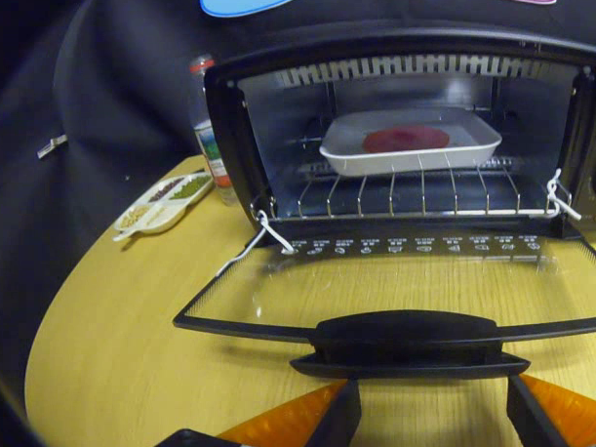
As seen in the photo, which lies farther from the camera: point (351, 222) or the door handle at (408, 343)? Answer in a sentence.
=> Of point (351, 222) and the door handle at (408, 343), the more distant from the viewpoint is point (351, 222).
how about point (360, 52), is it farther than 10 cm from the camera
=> Yes
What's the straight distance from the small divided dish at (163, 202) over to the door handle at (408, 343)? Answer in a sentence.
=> The real-world distance between the small divided dish at (163, 202) and the door handle at (408, 343) is approximately 50.1 cm.
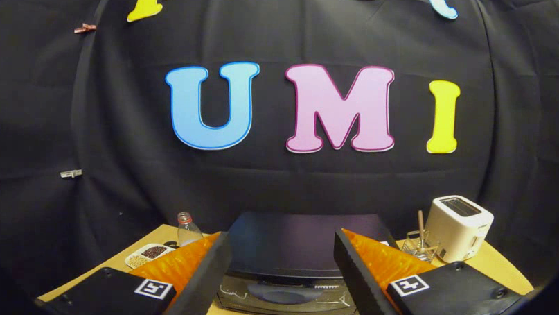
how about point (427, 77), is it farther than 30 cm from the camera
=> Yes
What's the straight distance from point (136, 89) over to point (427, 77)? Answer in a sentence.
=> The real-world distance between point (136, 89) and point (427, 77) is approximately 108.6 cm.
